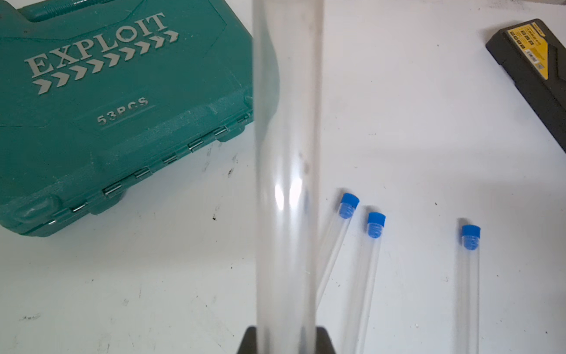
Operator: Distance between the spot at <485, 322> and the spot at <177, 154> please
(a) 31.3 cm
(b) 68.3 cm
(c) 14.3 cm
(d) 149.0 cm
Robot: a
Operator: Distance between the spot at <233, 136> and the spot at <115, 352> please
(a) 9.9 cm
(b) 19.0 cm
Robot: b
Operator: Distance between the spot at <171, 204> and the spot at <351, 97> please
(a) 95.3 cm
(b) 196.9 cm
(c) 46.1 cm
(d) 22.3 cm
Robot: d
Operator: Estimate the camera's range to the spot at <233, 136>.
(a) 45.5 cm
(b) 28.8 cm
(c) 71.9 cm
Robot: b
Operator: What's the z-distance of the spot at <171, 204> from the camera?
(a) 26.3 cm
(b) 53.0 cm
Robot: a
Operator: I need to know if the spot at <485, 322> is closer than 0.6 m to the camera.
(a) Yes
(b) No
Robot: a
